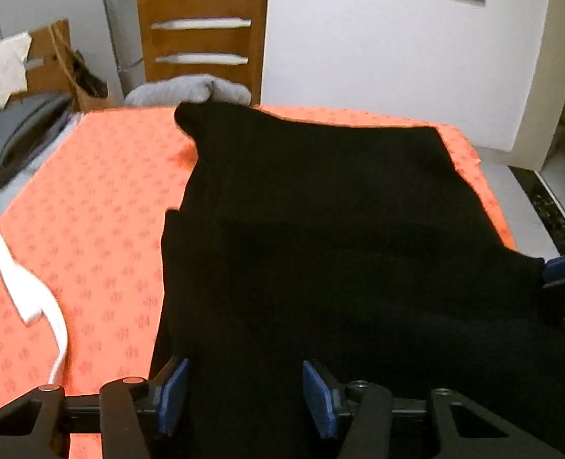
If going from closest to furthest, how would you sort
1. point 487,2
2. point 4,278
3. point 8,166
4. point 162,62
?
1. point 4,278
2. point 8,166
3. point 162,62
4. point 487,2

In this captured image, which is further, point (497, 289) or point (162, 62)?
point (162, 62)

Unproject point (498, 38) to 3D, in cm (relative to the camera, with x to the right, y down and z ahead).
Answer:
(103.7, -92.7, 144.7)

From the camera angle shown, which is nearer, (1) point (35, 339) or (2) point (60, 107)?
(1) point (35, 339)

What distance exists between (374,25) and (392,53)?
15.5 centimetres

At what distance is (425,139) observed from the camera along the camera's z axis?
37.2cm

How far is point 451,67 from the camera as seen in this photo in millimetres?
1588

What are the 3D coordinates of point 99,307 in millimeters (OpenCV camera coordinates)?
(-135, 56, 257)

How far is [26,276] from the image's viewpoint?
272 mm

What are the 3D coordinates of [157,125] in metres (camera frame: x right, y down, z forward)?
(-0.162, -0.140, 0.477)

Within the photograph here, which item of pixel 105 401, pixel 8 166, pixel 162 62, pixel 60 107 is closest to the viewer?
pixel 105 401

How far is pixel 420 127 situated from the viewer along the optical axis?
0.397 meters

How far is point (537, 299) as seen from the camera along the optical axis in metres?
0.206

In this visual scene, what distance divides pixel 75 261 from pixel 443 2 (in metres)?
1.773

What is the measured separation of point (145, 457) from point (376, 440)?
0.046 m

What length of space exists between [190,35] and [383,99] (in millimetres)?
1057

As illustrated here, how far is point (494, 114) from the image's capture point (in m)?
1.707

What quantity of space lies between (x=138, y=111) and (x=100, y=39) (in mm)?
820

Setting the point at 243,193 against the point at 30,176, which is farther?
the point at 30,176

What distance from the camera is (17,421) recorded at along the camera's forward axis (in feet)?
0.208

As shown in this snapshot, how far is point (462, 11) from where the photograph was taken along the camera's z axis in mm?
1402

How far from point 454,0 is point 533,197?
3.403 feet

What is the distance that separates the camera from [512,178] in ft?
5.863
